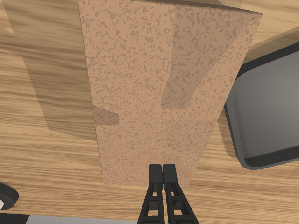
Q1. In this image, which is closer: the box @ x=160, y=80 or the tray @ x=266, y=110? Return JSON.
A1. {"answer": "box"}

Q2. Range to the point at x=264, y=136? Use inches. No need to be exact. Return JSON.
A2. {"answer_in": 10}

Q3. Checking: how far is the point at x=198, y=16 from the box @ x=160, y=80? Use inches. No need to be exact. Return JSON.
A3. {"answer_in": 2}

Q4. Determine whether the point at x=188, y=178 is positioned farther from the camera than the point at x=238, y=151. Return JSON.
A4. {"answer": false}

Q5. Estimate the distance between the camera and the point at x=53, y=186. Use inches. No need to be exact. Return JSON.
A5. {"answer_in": 14}

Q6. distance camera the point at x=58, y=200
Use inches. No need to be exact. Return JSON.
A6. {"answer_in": 15}

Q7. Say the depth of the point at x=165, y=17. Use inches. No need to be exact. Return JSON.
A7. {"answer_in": 4}

